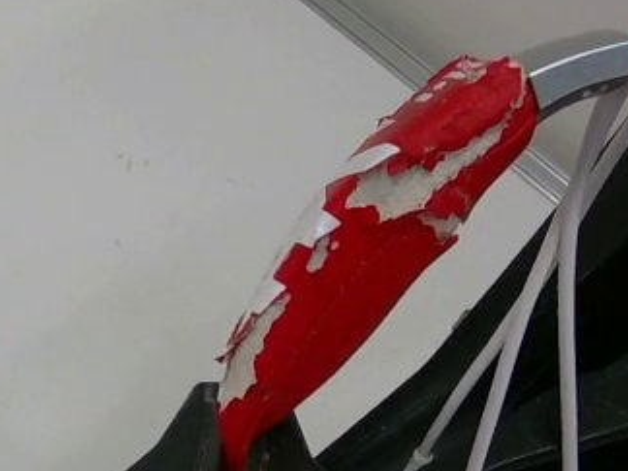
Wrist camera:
Q1. Which is the more faraway one, the spot at pixel column 400, row 47 or the spot at pixel column 528, row 357?
A1. the spot at pixel column 400, row 47

Q2. In this photo, does the spot at pixel column 351, row 245 lie less than 20 cm from the point the shot was taken from? (Y/N)
A2. Y

Q3. Of the spot at pixel column 359, row 109 and the spot at pixel column 415, row 349, which lies nearer to the camera?
A3. the spot at pixel column 415, row 349

Q4. Does the spot at pixel column 268, row 214 sit beyond the 90 cm mark from the camera? (Y/N)
A4. N

Q5. Let me know the depth of the spot at pixel column 313, row 468. A rough figure will do.
A5. approximately 10 cm

